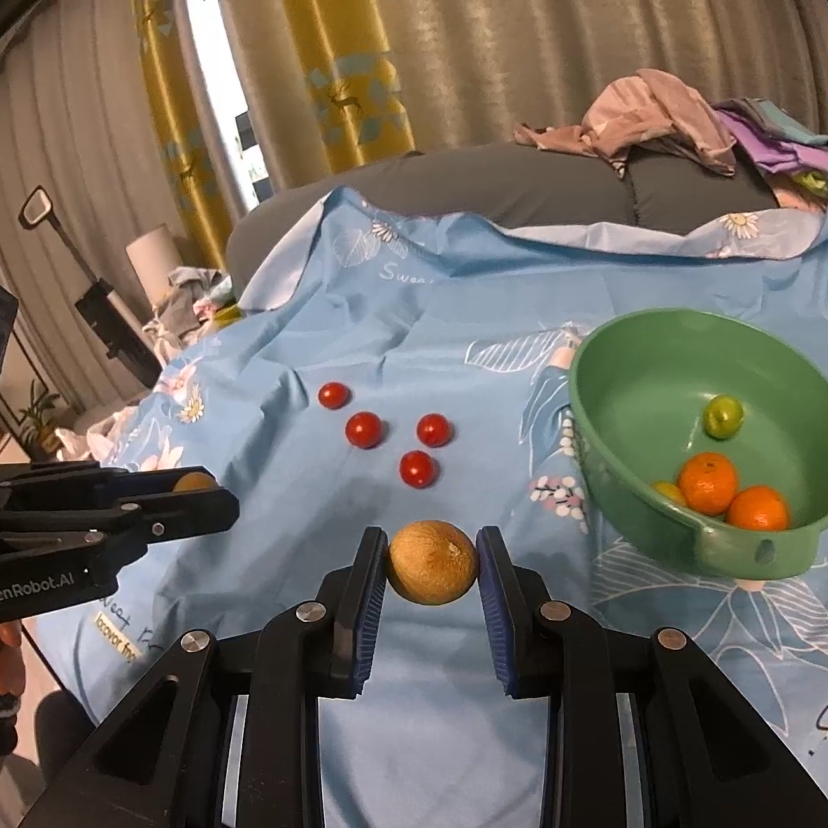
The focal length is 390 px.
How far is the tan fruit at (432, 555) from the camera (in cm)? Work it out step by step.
Actual size ≈ 2.5 cm
Edges: (432, 520), (432, 606)
Size in pixels = 606 - 520 = 86 px
Distance = focal length · actual size / size in pixels = 390 · 2.5 / 86 = 11.3 cm
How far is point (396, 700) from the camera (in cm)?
17.0
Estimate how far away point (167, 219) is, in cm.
96.9
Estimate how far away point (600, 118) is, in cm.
42.9
